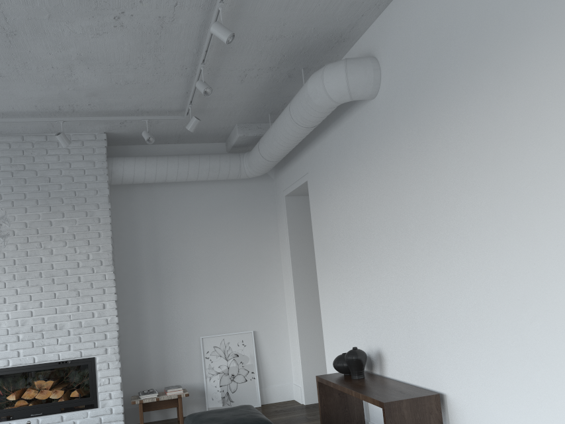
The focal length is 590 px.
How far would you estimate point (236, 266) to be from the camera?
715cm

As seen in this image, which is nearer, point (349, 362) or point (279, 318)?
point (349, 362)

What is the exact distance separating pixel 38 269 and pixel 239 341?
2.40 metres

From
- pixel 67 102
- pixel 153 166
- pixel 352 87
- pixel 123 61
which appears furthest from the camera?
pixel 153 166

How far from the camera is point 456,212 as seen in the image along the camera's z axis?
133 inches

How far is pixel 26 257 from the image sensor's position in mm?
6042

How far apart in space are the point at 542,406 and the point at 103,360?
4566 millimetres

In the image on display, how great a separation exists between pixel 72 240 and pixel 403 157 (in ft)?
12.4

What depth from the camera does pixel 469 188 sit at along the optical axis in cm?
324

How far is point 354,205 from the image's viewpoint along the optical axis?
488 cm

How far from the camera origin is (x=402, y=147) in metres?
3.99

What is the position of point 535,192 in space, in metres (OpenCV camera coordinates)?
(1.18, -0.09, 2.72)

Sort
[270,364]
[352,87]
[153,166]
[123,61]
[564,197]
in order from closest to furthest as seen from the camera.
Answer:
[564,197], [352,87], [123,61], [153,166], [270,364]

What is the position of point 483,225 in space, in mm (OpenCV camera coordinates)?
(1080, 71, 3129)

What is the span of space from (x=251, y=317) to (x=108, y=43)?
12.7ft

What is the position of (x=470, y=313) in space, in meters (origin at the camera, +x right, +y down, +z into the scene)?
(1.06, 0.58, 3.30)

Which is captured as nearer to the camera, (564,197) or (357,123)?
(564,197)

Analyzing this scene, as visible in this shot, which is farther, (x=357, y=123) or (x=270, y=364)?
(x=270, y=364)

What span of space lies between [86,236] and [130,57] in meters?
2.38

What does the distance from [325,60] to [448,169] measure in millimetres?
1940

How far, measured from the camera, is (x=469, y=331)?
131 inches

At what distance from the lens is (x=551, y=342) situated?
8.76ft

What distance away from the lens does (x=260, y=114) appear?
630 centimetres
